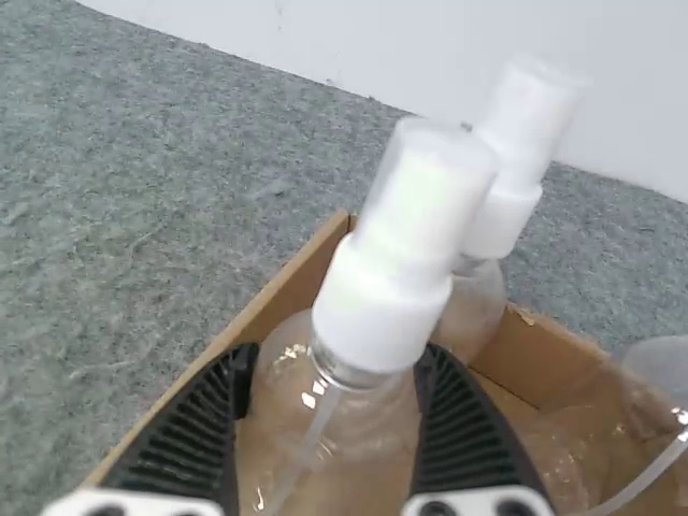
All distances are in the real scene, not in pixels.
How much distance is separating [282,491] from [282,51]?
413mm

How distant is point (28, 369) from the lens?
0.236 meters

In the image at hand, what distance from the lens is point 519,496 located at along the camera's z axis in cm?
7.8

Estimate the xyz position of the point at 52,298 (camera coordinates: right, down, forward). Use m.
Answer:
(-0.162, 0.021, 0.262)

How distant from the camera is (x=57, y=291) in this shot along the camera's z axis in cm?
26.6

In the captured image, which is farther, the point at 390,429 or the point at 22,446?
the point at 22,446

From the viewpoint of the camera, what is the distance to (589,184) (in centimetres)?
40.1

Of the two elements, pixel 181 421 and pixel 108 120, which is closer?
pixel 181 421

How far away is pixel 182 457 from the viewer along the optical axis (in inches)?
3.49

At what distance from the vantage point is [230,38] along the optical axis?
0.453 m

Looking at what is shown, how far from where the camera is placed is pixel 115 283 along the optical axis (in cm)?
27.9

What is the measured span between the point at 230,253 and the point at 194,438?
0.225 metres

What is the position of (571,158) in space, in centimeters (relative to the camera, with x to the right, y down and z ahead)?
(19.8, -9.1, 44.2)

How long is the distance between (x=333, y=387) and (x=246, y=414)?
0.023 meters

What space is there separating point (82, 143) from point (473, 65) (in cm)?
31.1

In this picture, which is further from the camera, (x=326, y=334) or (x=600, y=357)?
(x=600, y=357)

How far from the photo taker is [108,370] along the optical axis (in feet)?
0.800
